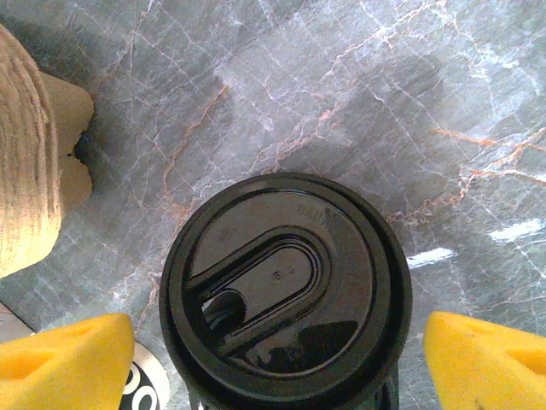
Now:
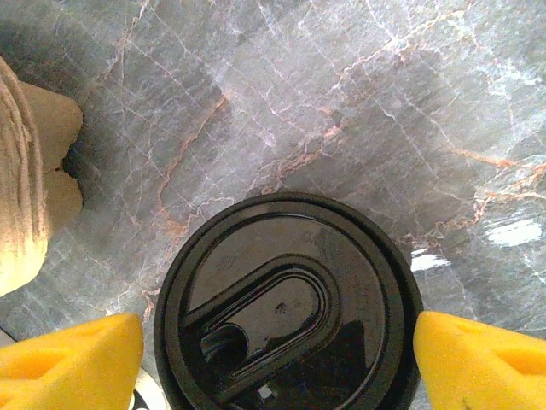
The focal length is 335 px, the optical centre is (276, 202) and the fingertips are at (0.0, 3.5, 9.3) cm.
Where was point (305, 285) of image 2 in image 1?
[300, 254]
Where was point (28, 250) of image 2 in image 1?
[43, 226]
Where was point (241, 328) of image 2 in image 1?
[240, 293]
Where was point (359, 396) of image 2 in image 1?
[348, 350]
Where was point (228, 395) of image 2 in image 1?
[227, 349]
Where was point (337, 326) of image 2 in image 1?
[328, 290]
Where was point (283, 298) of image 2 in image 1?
[279, 265]
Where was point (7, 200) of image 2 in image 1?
[25, 176]
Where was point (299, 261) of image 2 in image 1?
[295, 232]
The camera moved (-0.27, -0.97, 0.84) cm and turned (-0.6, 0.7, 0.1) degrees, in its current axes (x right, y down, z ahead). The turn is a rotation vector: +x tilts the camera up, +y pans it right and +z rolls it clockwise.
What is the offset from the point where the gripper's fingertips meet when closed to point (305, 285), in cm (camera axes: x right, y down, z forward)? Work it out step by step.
Match in image 1: (300, 254)
Lens distortion: small
Corrected for the turn = (300, 254) rotated by (0.6, -0.7, -0.1) degrees = (296, 250)
Disparity in y = 250 - 285 = -35 px
Pixels from centre = 250 - 202 = 48 px
Depth = (focal length * move down - pixels from centre * move ahead) / disparity = (335 * (-0.97) - 48 * 0.84) / (-35) = (-324.95 - 40.32) / (-35) = -365.27 / (-35) = 10.4 cm
Right of the camera = (x - centre x) * depth / focal length = (305 - 276) * 10.4 / 335 = 0.9 cm
Down from the camera = (y - centre y) * depth / focal length = (285 - 202) * 10.4 / 335 = 2.6 cm
From the fingertips = (right, down, depth) - fingertips = (0.9, 2.6, 10.4) - (0.0, 3.5, 9.3) = (0.9, -0.9, 1.1) cm
Is that point where the fingertips would close? maybe
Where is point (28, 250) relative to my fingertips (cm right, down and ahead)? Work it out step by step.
Match in image 1: (43, 226)
Lens distortion: small
Corrected for the turn = (43, 226) rotated by (0.6, -0.7, -0.1) degrees = (37, 223)
Disparity in y = 223 - 250 = -27 px
Pixels from centre = 223 - 202 = 21 px
Depth = (focal length * move down - pixels from centre * move ahead) / disparity = (335 * (-0.97) - 21 * 0.84) / (-27) = (-324.95 - 17.64) / (-27) = -342.59 / (-27) = 12.7 cm
Right of the camera = (x - centre x) * depth / focal length = (28 - 276) * 12.7 / 335 = -9.4 cm
Down from the camera = (y - centre y) * depth / focal length = (250 - 202) * 12.7 / 335 = 1.8 cm
From the fingertips = (right, down, depth) - fingertips = (-9.4, 1.8, 12.7) - (0.0, 3.5, 9.3) = (-9.4, -1.7, 3.4) cm
Is that point where the fingertips would close? no
